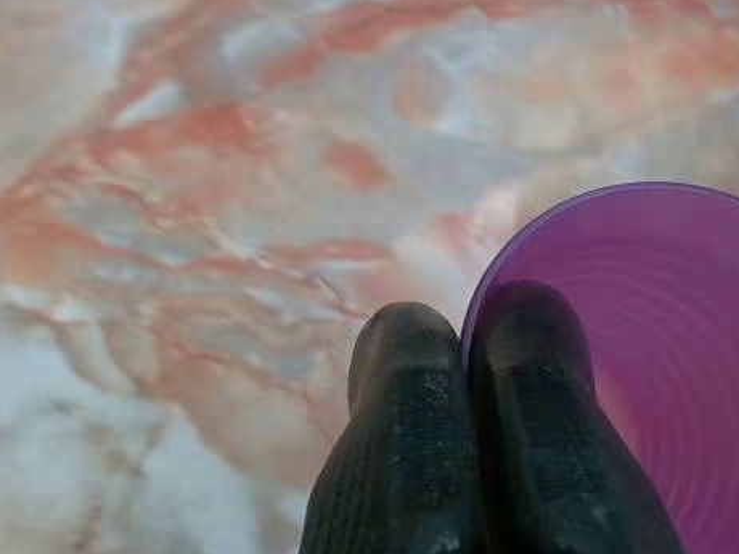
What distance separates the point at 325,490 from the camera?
0.06m

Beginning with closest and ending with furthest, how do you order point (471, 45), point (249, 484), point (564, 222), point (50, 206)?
point (564, 222) < point (249, 484) < point (50, 206) < point (471, 45)

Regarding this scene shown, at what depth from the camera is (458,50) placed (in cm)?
29.5

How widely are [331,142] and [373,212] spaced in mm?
37

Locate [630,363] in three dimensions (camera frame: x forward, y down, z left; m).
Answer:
(0.141, 0.019, -0.058)

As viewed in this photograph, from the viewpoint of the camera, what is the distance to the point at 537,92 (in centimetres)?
28.6

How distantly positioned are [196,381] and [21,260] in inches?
2.95

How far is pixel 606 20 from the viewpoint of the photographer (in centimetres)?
31.5

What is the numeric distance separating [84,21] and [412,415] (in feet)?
0.91

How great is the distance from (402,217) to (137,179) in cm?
9.9

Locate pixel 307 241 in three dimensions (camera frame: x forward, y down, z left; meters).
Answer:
(0.238, -0.013, 0.022)

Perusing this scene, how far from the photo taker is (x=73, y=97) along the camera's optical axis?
26.3 cm

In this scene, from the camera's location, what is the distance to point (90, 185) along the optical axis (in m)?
0.24

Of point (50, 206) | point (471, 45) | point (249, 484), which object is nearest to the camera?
point (249, 484)

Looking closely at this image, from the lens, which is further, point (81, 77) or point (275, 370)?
point (81, 77)

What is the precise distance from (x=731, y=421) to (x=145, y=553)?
15.6 centimetres

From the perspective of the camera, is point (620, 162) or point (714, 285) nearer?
point (714, 285)

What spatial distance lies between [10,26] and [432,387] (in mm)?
282

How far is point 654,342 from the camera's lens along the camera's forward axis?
0.14m

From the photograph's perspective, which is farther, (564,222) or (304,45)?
(304,45)

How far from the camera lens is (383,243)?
0.789 feet

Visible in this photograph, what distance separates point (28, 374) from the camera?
0.677 ft

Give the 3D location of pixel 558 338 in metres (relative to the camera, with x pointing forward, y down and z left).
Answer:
(0.083, 0.008, -0.025)
